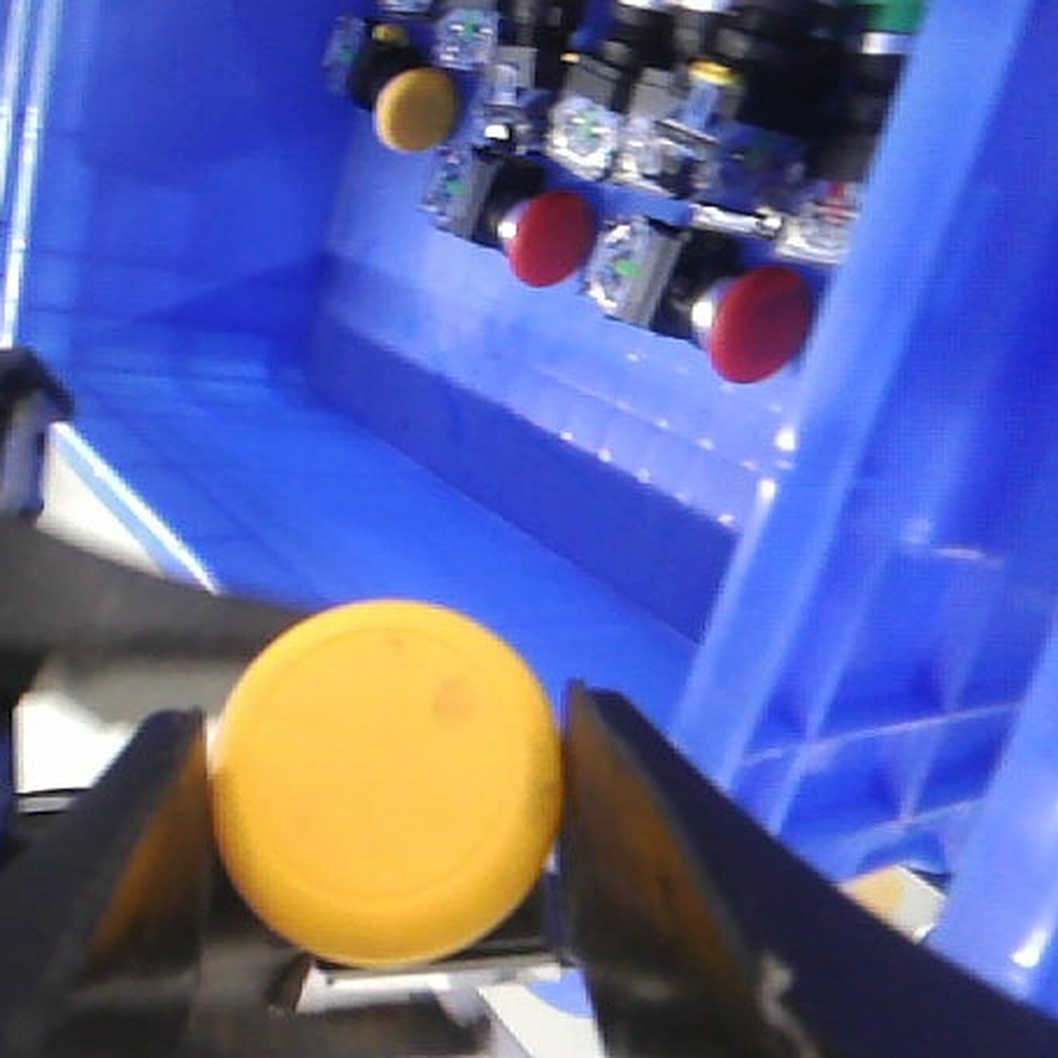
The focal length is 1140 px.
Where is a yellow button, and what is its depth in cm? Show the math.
Location: (384, 754)
Edge pixels: (385, 603), (385, 966)
Size in the image = 966 - 603 = 363 px
Actual size ≈ 3.3 cm
Depth = focal length · actual size / size in the image = 1140 · 3.3 / 363 = 10.4 cm
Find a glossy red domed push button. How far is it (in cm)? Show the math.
Location: (756, 336)
Edge pixels: (737, 279), (781, 367)
Size in the image = √((781 - 737)² + (367 - 279)²) = 98 px
Actual size ≈ 3.3 cm
Depth = focal length · actual size / size in the image = 1140 · 3.3 / 98 = 38.4 cm
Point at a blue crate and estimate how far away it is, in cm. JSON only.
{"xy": [833, 568], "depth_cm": 19.3}
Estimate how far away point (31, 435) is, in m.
0.20
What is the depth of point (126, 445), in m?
0.48
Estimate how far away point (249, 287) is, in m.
0.58
